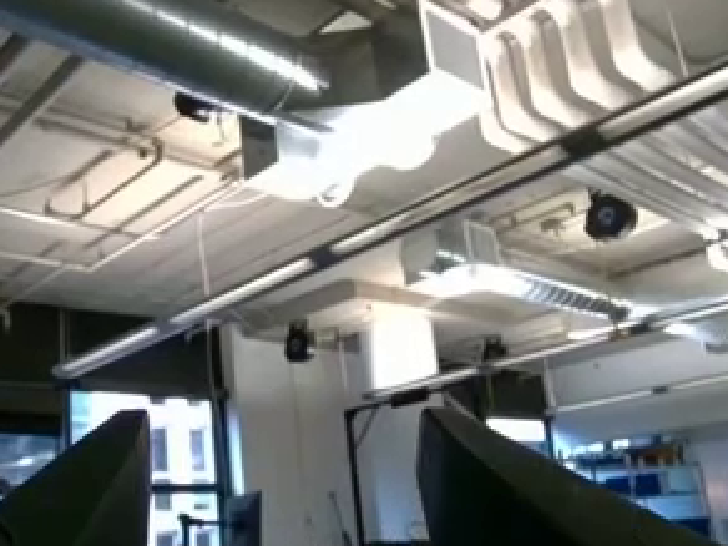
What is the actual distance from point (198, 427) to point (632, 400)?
2.523 m

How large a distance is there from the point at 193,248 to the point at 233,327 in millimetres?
882

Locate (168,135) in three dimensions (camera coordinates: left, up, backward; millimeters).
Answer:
(823, 576, -3357)

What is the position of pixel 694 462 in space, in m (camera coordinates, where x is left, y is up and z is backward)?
(-1.777, -1.045, -4.731)

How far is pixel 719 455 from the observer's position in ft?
15.446

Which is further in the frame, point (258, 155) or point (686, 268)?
point (686, 268)

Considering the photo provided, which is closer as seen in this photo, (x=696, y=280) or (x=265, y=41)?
(x=265, y=41)

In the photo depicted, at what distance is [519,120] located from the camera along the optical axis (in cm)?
270.6

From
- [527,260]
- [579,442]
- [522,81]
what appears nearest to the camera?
[522,81]

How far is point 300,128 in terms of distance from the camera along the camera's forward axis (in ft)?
8.615

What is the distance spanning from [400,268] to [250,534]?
5.480 feet

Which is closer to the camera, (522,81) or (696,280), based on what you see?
(522,81)

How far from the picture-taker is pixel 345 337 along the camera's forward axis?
17.122 feet

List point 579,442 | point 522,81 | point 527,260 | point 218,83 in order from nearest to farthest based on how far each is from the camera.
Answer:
1. point 218,83
2. point 522,81
3. point 527,260
4. point 579,442

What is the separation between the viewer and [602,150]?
2.573m

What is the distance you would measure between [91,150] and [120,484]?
11.501ft

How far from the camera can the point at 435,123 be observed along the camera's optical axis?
2.663 meters

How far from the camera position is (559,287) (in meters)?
4.440

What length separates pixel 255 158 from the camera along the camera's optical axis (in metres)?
2.885

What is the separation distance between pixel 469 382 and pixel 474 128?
2153mm

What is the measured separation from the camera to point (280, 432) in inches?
190.10

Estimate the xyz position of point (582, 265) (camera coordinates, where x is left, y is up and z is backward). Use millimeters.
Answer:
(-1170, 33, -4731)

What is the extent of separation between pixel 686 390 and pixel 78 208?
3486 mm
